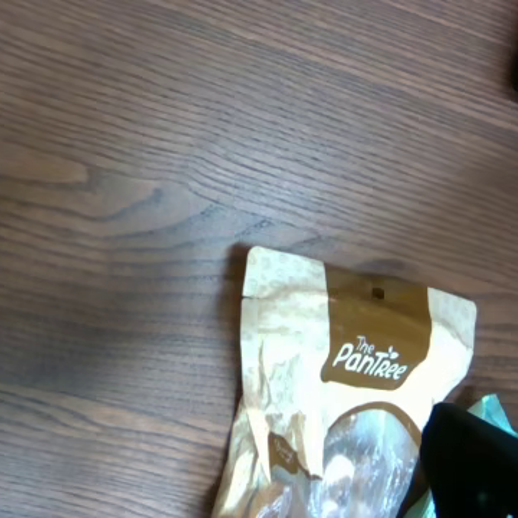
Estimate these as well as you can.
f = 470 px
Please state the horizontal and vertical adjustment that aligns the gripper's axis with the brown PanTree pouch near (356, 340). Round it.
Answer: 8 cm to the right / 7 cm down
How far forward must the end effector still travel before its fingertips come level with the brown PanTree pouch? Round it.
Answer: 12 cm
